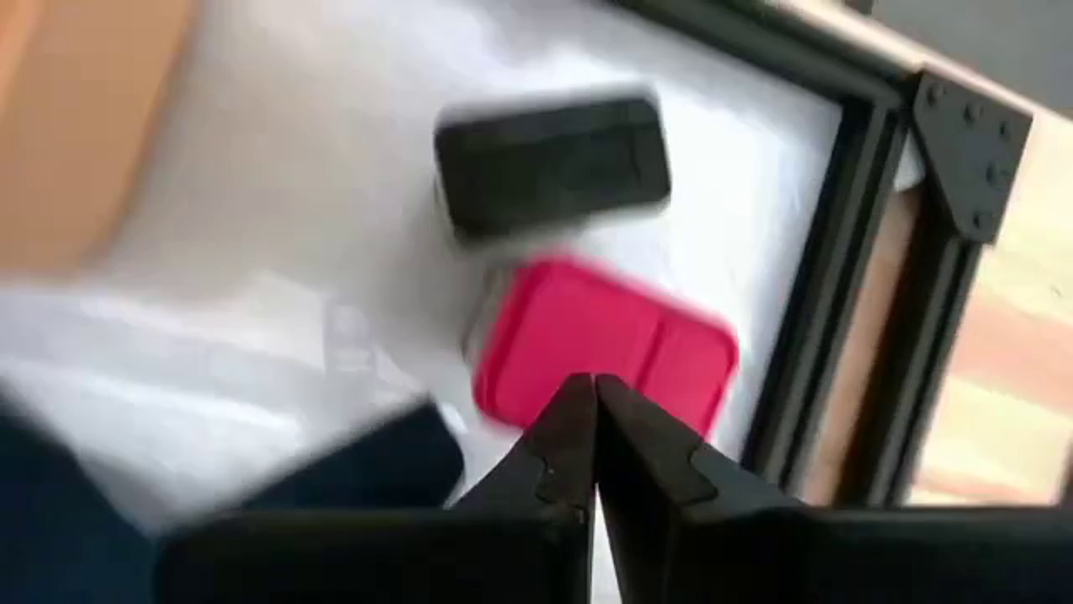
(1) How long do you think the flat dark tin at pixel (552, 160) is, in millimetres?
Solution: 59 mm
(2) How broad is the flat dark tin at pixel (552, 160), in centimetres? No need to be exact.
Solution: 3 cm
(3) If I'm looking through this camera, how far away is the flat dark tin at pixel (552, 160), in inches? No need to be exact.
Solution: 5 in
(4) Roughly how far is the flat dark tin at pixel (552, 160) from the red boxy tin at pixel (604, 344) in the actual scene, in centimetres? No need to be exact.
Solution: 5 cm
